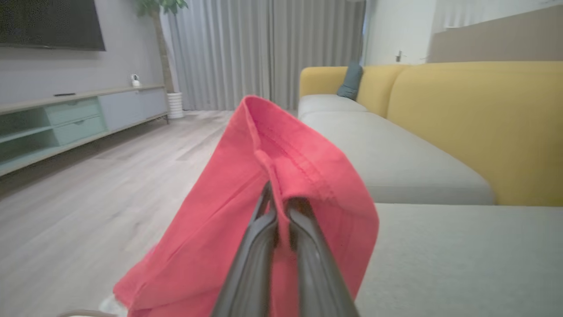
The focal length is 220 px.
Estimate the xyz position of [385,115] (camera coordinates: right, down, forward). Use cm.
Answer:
(78.2, -39.5, 160.4)

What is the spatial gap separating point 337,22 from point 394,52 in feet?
4.95

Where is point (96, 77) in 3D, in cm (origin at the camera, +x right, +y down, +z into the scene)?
(-192.9, -94.6, 215.3)

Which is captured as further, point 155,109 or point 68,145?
point 155,109

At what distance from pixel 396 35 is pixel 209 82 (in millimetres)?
2892

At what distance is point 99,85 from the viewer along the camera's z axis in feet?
7.20

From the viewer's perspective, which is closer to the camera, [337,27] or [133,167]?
[133,167]

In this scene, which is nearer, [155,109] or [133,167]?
[133,167]

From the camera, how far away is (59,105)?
148.5cm

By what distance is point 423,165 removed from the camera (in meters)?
0.68

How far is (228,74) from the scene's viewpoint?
3628 mm

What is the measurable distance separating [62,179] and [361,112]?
2.13 metres

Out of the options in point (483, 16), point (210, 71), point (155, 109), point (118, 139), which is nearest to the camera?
point (483, 16)

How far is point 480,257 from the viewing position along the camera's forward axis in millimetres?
310

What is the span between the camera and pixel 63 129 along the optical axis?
1523 mm

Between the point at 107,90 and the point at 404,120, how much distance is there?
2.48 m

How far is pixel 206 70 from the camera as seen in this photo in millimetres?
3635

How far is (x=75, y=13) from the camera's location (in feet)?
5.87

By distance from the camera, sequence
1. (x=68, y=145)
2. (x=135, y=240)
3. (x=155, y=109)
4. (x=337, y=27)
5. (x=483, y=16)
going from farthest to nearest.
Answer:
(x=337, y=27) → (x=155, y=109) → (x=68, y=145) → (x=483, y=16) → (x=135, y=240)

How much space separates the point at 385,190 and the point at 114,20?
3278 millimetres

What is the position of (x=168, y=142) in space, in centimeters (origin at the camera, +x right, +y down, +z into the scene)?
(-113.9, -25.9, 215.6)

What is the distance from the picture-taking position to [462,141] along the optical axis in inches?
31.39

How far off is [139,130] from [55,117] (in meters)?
1.15
